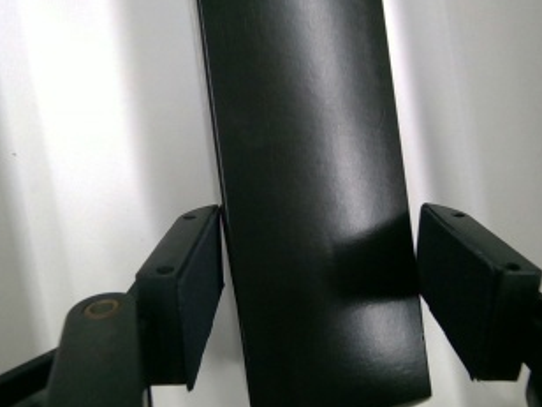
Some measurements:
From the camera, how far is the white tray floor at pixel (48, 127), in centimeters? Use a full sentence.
The range from the camera to the white tray floor at pixel (48, 127) is 13.7 centimeters.
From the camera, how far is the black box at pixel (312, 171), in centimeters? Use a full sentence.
The range from the camera to the black box at pixel (312, 171) is 8.9 centimeters.
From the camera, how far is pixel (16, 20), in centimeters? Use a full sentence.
The range from the camera to pixel (16, 20) is 13.6 centimeters.
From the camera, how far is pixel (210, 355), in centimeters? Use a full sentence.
The range from the camera to pixel (210, 355) is 14.6 centimeters.
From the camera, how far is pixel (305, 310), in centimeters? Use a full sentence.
The range from the camera to pixel (305, 310) is 8.7 centimeters.
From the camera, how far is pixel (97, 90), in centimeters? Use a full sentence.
The range from the camera to pixel (97, 90) is 14.1 centimeters.
